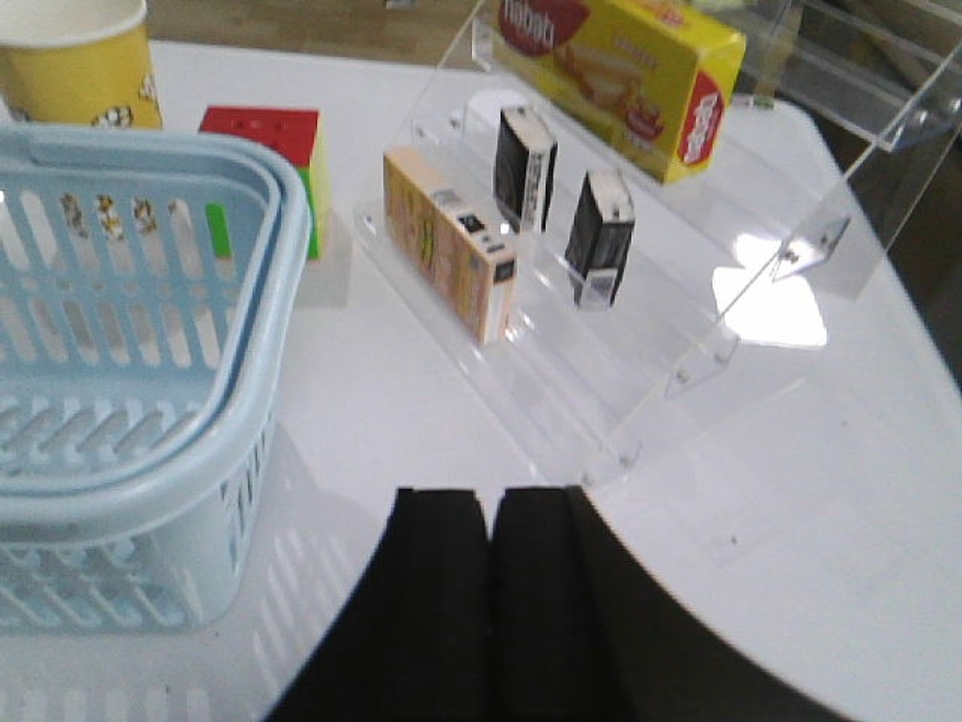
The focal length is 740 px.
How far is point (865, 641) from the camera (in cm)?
41.6
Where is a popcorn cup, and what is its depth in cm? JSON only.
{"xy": [75, 56], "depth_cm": 47.9}
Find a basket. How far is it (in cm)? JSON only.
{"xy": [131, 286], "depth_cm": 43.8}
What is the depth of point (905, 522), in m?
0.472
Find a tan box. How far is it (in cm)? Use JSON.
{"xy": [469, 262], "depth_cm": 50.7}
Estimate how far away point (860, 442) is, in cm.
51.5
